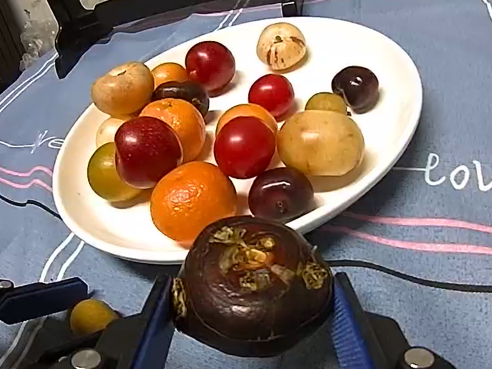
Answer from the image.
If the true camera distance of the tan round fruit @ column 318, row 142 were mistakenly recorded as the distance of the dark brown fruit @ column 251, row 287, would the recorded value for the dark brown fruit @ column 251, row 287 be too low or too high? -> too high
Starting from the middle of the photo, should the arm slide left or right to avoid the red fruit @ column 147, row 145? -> right
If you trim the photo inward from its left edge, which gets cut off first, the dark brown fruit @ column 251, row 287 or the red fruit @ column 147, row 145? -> the red fruit
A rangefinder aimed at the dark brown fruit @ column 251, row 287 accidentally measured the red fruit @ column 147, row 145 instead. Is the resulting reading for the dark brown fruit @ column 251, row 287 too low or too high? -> too high
